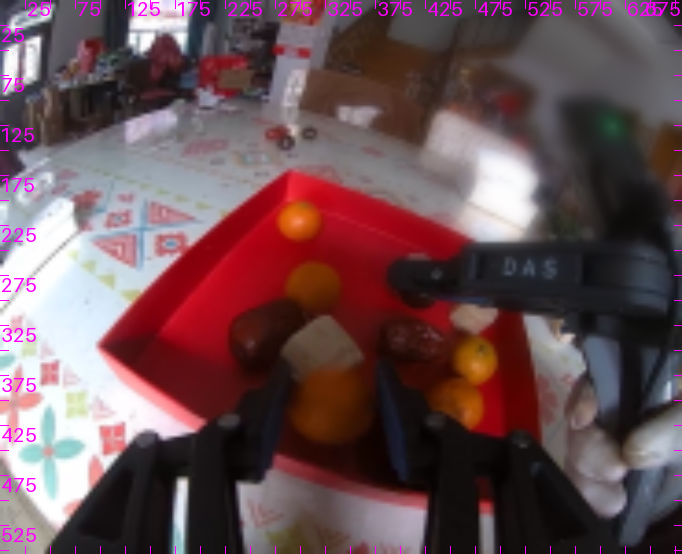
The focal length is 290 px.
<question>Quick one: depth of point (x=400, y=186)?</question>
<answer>That's 15.9 inches.</answer>
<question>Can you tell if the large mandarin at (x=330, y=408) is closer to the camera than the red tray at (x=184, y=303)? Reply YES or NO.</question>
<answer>YES</answer>
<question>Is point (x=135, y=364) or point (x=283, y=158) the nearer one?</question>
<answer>Point (x=135, y=364) is the nearer one.</answer>
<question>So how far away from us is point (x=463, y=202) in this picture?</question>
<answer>About 17.5 inches.</answer>
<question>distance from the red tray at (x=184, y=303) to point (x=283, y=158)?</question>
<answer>That's roughly 11.2 inches.</answer>
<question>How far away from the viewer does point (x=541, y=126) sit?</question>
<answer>Roughly 133.1 inches.</answer>
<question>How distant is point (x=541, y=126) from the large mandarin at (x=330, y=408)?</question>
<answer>It's about 209.7 inches.</answer>
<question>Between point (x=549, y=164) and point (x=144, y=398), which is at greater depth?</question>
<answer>Farther: point (x=549, y=164)</answer>
